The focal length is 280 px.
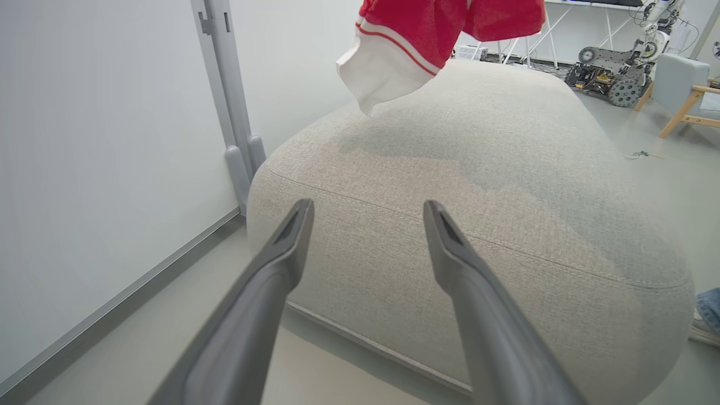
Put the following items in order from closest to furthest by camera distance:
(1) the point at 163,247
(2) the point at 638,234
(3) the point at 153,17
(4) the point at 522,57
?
(2) the point at 638,234, (3) the point at 153,17, (1) the point at 163,247, (4) the point at 522,57

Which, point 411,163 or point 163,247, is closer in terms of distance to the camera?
point 411,163

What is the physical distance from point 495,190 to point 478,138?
11.7cm

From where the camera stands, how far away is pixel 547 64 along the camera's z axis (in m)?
2.69

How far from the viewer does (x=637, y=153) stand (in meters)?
1.41

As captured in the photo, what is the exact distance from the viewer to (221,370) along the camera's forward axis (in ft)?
0.17

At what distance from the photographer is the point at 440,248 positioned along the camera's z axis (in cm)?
8.9

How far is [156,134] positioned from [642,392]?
75.5 centimetres

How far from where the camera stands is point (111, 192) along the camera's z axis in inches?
16.99

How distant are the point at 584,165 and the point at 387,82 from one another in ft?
0.92

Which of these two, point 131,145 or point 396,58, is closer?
point 396,58

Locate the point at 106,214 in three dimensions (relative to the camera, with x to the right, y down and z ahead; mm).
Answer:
(-417, 40, 432)

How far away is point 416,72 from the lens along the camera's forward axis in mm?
325

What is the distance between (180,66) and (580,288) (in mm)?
663

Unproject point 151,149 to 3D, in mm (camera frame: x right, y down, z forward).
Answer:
(-371, -72, 475)

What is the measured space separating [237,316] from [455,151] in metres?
0.35

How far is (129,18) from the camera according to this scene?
1.290 feet

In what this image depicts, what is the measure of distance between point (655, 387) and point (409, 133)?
402 millimetres

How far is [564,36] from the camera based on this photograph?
2.51 m

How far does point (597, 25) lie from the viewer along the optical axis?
2.31 metres

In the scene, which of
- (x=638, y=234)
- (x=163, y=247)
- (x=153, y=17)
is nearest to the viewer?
(x=638, y=234)

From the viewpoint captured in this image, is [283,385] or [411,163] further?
[283,385]

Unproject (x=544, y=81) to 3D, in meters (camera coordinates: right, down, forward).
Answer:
(0.505, -0.298, 0.742)
